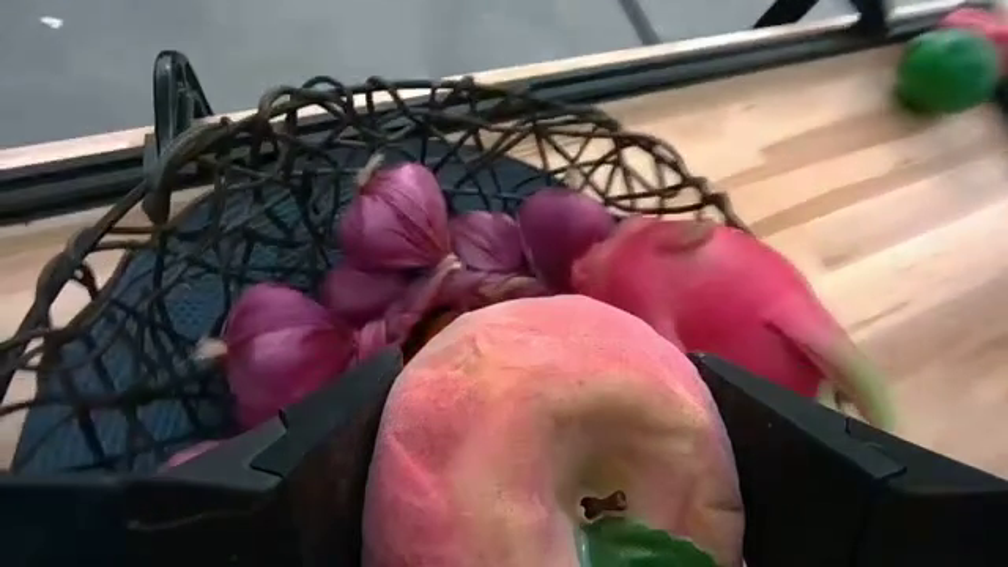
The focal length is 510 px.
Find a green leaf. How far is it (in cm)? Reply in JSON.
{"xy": [618, 542], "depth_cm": 7.6}
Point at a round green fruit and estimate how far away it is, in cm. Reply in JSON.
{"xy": [947, 76], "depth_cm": 45.4}
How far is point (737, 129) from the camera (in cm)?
42.3
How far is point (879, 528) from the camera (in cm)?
5.9
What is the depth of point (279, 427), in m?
0.07
